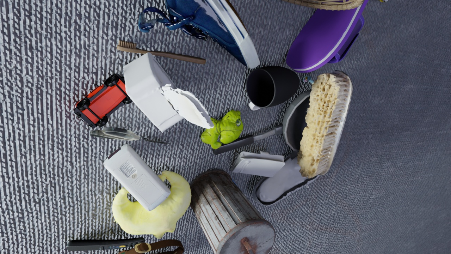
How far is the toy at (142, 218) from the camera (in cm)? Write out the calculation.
Edge pixels: (112, 202), (190, 202)
True span across the line of sight ≈ 16.7 cm
Span in the image = 190 - 112 = 78 px
Focal length ≈ 320 px
Depth = focal length * true span / span in the image = 320 * 16.7 / 78 = 68.5 cm
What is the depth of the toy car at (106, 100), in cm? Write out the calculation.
Edge pixels: (77, 116), (124, 78)
True span across the line of sight ≈ 10.2 cm
Span in the image = sqrt((124 - 77)^2 + (116 - 78)^2) = 60 px
Depth = focal length * true span / span in the image = 320 * 10.2 / 60 = 54.4 cm
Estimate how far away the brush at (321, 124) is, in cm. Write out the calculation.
Edge pixels: (335, 71), (313, 177)
True span across the line of sight ≈ 25.3 cm
Span in the image = sqrt((335 - 313)^2 + (177 - 71)^2) = 108 px
Depth = focal length * true span / span in the image = 320 * 25.3 / 108 = 75.0 cm
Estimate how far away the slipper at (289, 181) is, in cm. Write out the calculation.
Edge pixels: (258, 202), (299, 167)
True span across the line of sight ≈ 14.7 cm
Span in the image = sqrt((299 - 258)^2 + (202 - 167)^2) = 54 px
Depth = focal length * true span / span in the image = 320 * 14.7 / 54 = 87.1 cm
